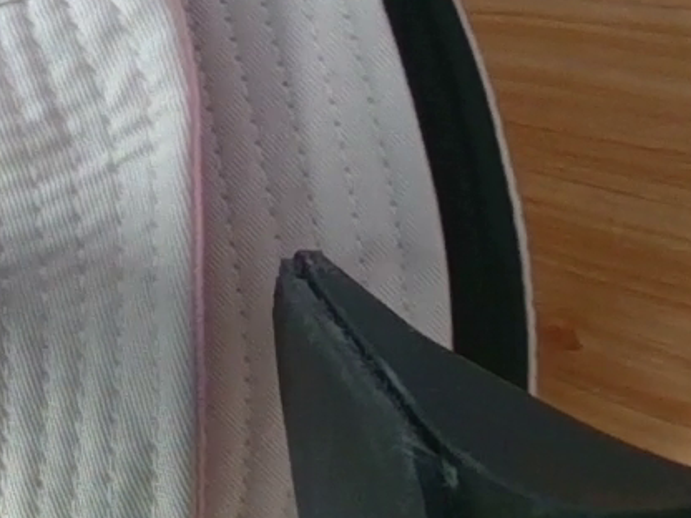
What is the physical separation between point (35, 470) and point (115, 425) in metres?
0.013

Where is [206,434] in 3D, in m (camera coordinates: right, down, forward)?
(-0.019, 0.023, 0.145)

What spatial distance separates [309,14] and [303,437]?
0.203ft

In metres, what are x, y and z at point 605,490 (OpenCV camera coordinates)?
(0.016, 0.014, 0.074)

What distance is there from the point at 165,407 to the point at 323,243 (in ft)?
0.106

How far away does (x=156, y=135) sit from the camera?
136mm

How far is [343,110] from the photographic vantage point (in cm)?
15.5

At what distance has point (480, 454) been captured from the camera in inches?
3.22

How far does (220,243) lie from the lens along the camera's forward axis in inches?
5.75

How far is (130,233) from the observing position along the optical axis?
0.454ft

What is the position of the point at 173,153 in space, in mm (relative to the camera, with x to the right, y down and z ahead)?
(-22, -14, 136)

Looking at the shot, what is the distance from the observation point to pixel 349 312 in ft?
0.390

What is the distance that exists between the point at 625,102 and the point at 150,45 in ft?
0.508

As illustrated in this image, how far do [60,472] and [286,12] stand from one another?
0.072m

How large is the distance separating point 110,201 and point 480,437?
0.224 feet

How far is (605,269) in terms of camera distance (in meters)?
0.266

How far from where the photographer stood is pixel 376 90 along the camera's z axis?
15.6 centimetres

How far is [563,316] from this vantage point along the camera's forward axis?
0.273 metres
